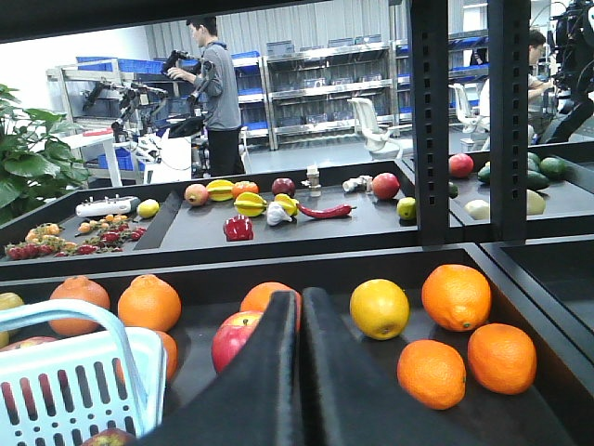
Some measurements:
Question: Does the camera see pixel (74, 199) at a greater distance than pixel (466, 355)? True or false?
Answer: true

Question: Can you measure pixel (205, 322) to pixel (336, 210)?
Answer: around 53.0 cm

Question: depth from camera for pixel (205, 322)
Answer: around 79.7 cm

